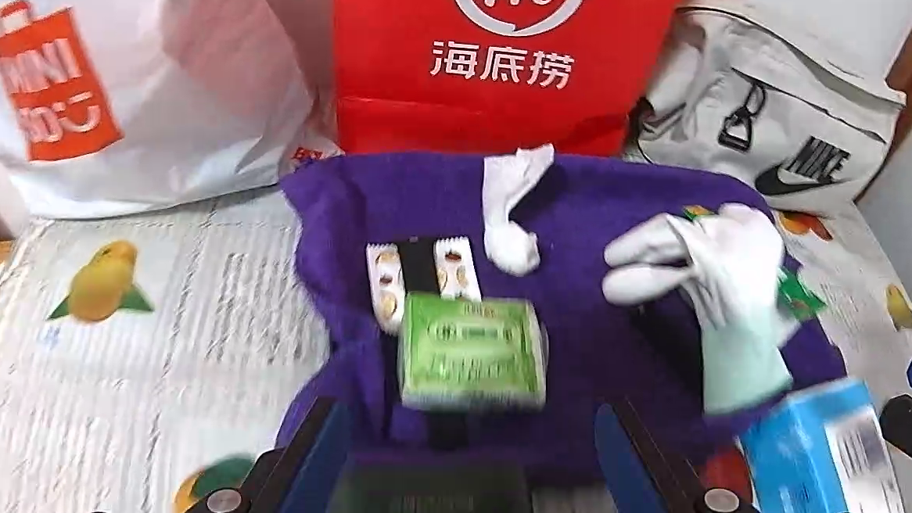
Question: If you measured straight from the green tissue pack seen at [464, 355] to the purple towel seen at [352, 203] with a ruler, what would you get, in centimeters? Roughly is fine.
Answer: 12 cm

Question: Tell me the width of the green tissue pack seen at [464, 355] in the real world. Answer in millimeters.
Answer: Maybe 75 mm.

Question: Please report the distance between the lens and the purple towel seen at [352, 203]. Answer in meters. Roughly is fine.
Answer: About 0.28 m.

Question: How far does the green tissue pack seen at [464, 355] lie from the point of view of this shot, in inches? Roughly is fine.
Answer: I'd say 9 in.

